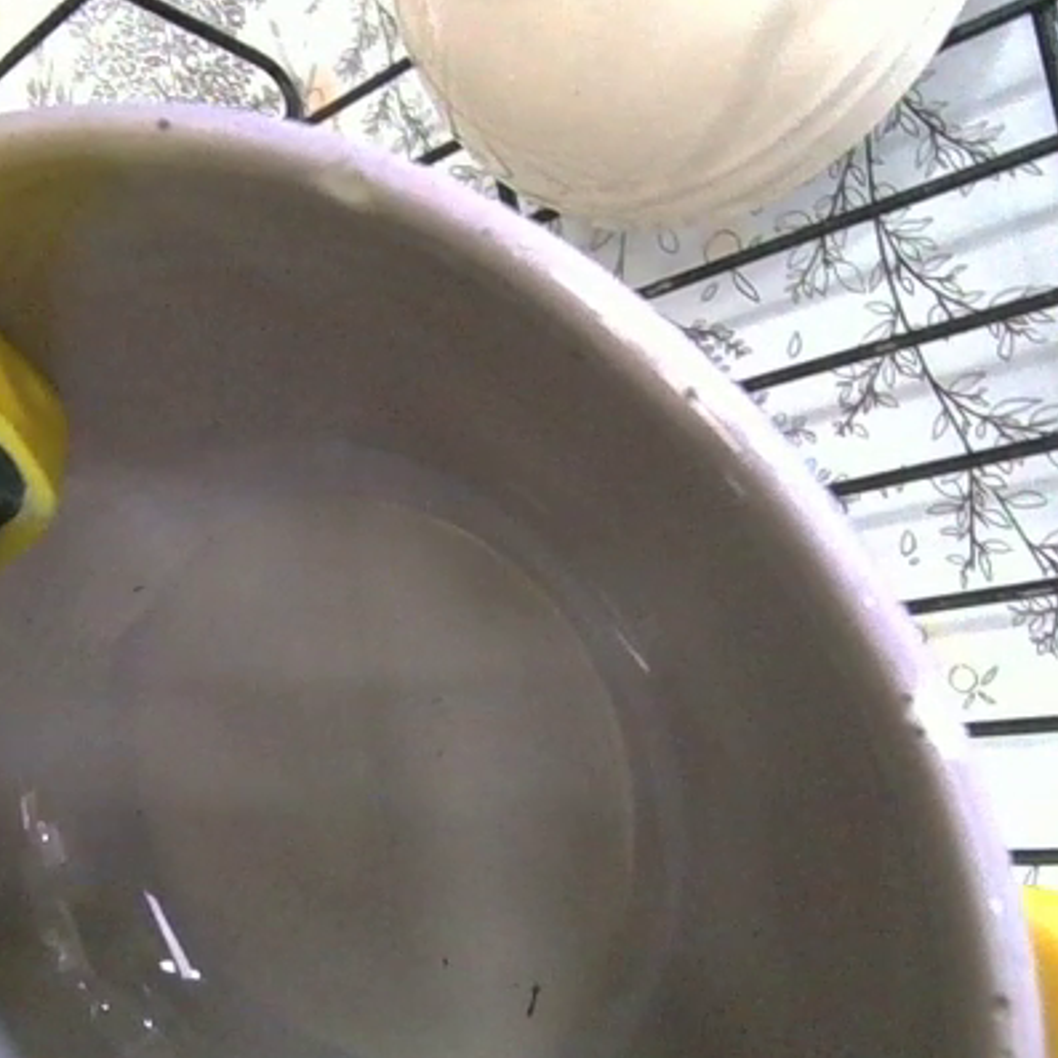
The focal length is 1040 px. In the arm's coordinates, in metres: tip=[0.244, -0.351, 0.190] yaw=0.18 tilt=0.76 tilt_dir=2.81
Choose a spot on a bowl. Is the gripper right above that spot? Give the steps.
Bowl: pixel (438, 798)
Going straight down, the gripper lands at: (563, 861)
Offset right in the image ~ -0.015 m
Offset up in the image ~ 0.005 m
Image right, in the arm's axes = (cos(yaw), sin(yaw)) = (cos(0.18), sin(0.18)) = (0.984, 0.179)
Image up, in the arm's axes = (-sin(yaw), cos(yaw)) = (-0.179, 0.984)
Move = offset right * image right + offset up * image up = -0.015 * (0.984, 0.179) + 0.005 * (-0.179, 0.984) = (-0.016, 0.002) m
Goal = tip + move = (0.244, -0.351) + (-0.016, 0.002) = (0.228, -0.349) m
Distance to move = sqrt((-0.016)**2 + 0.002**2) = 0.016 m
Lined up (within 0.02 m)? 0.016 < 0.02, so yes
